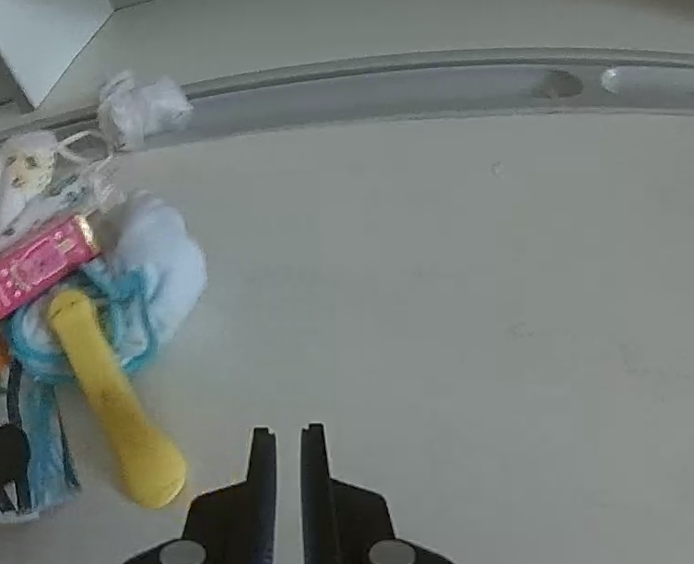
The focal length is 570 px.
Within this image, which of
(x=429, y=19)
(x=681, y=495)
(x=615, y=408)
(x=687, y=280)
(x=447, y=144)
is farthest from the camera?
(x=429, y=19)

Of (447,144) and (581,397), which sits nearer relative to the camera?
(581,397)

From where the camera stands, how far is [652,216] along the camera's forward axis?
0.613 ft

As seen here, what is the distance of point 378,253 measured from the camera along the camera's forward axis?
19.9 cm

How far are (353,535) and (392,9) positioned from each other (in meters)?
0.305

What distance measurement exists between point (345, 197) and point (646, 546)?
162 mm

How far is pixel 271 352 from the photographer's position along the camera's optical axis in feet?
0.596

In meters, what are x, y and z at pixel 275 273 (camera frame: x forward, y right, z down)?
(0.202, -0.026, -0.003)

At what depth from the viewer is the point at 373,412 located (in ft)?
0.534

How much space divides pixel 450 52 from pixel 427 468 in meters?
0.206

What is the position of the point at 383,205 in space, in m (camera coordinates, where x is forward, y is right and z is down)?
(0.213, 0.014, -0.029)

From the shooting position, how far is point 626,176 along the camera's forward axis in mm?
201

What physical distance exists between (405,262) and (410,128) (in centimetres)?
7.4

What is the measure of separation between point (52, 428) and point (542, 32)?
0.293 meters

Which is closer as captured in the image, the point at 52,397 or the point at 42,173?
the point at 52,397

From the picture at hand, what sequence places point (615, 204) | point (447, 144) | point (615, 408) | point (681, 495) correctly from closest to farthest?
1. point (681, 495)
2. point (615, 408)
3. point (615, 204)
4. point (447, 144)

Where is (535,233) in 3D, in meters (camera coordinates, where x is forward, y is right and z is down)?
(0.192, 0.067, -0.017)

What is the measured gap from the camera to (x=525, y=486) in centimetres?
14.0

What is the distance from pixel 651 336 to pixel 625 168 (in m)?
0.078

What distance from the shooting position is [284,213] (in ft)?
0.721

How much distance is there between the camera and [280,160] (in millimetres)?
240

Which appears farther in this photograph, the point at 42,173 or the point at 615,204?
the point at 42,173

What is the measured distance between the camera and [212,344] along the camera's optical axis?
188 mm
